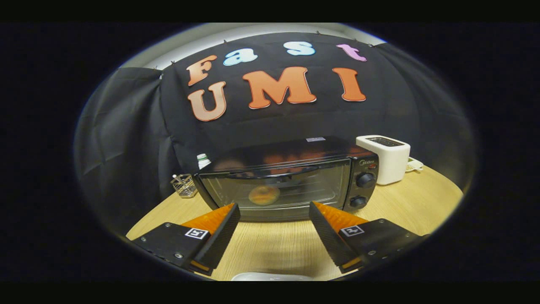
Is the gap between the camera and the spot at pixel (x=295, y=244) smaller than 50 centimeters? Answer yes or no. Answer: yes
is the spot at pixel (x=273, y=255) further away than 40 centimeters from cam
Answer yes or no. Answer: no
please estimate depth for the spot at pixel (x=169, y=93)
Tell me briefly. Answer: Approximately 66.8 centimeters.
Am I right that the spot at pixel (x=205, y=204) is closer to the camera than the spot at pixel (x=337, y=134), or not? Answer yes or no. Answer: yes
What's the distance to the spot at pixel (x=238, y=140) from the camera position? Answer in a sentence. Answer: I'd say 75.3 centimeters.
